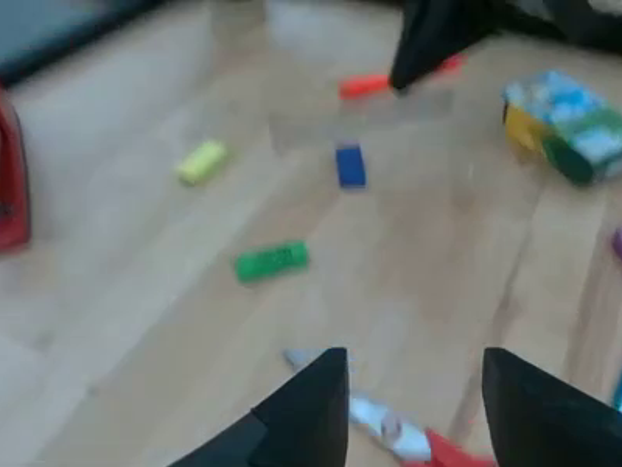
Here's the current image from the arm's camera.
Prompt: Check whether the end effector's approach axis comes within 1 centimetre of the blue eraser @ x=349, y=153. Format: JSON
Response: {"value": false}

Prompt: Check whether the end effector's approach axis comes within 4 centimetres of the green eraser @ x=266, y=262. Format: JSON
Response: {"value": false}

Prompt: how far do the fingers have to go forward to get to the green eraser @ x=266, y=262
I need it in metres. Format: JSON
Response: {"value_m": 0.223}

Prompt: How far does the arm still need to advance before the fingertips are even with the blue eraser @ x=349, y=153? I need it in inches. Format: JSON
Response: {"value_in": 12.8}

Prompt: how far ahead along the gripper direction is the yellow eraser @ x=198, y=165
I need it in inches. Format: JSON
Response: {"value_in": 12.1}

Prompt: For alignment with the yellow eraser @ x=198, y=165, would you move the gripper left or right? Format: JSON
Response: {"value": "left"}

